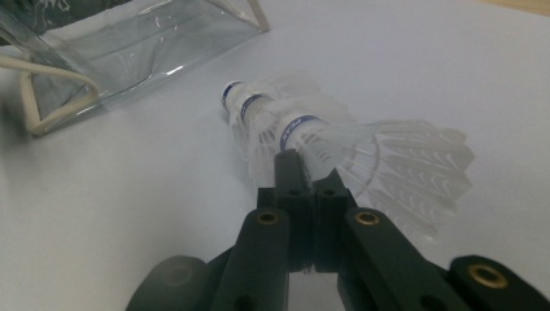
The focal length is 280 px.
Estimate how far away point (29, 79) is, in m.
0.301
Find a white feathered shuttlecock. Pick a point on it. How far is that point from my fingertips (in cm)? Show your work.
Where the fingertips would meet: pixel (296, 171), depth ≈ 11.2 cm
White feathered shuttlecock: pixel (400, 160), depth ≈ 12.8 cm
Forward = object depth - fingertip depth = 12.8 - 11.2 = 1.6 cm
Right of the fingertips ≈ 4.8 cm
Down from the fingertips ≈ -0.4 cm
Straight-line distance = sqrt(forward^2 + right^2 + down^2) = sqrt(1.6^2 + 4.8^2 + (-0.4)^2) = 5.1 cm
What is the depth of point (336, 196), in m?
0.077
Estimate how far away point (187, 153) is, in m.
0.203
